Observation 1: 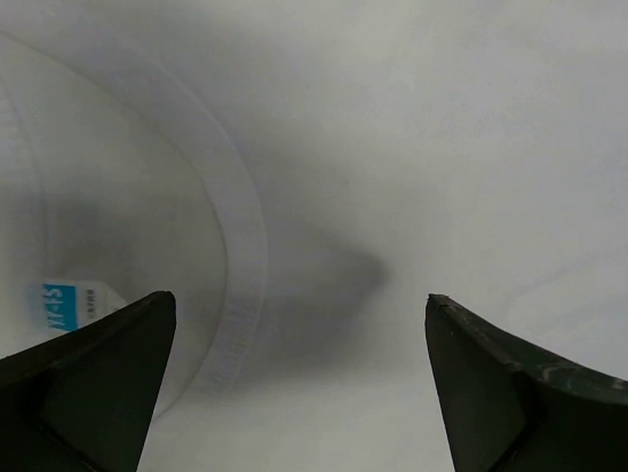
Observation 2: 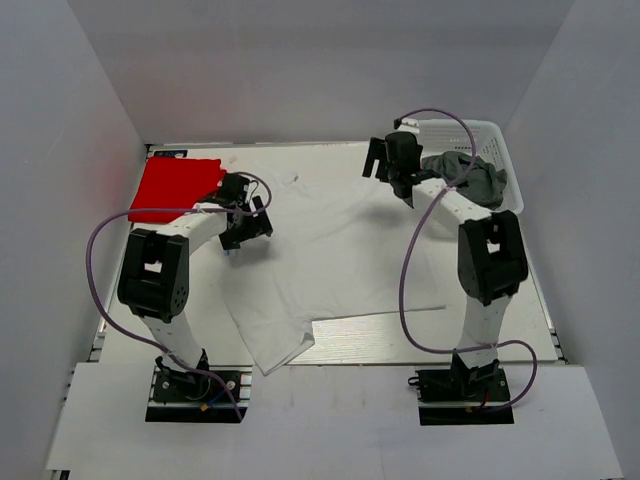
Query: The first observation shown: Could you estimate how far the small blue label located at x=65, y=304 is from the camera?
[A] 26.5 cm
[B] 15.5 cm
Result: [B]
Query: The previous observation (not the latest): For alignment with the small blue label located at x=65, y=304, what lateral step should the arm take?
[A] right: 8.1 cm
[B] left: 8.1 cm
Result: [B]
